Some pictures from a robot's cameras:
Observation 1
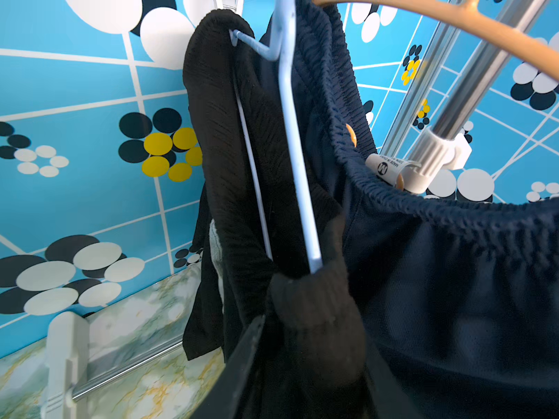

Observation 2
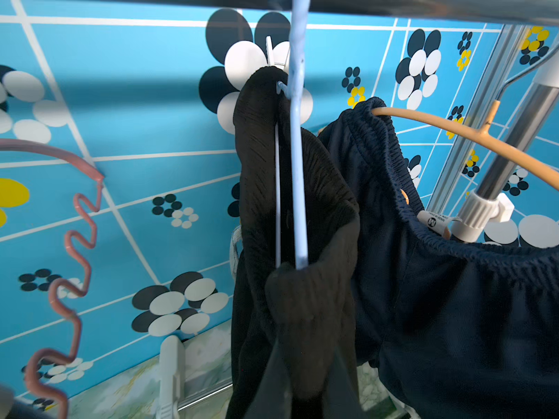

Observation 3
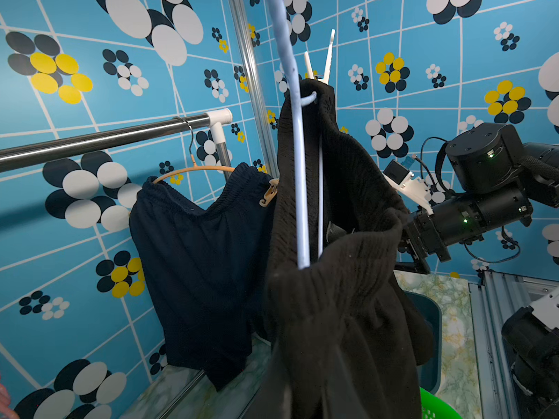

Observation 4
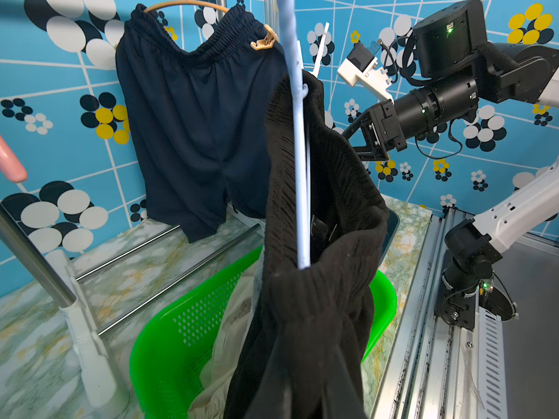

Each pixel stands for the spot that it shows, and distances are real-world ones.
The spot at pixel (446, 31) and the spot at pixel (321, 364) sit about thirty-three centimetres from each other.
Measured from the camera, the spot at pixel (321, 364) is six centimetres away.
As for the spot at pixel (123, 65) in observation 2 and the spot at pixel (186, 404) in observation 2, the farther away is the spot at pixel (186, 404) in observation 2.
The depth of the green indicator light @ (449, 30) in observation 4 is twenty-four centimetres.
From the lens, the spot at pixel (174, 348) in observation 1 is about forty-three centimetres away.
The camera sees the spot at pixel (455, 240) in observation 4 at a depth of forty-five centimetres.
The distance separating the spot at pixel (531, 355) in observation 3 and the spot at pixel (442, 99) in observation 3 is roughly fifty-three centimetres.
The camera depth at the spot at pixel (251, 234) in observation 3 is forty-four centimetres.
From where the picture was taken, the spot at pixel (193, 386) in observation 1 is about forty-one centimetres away.
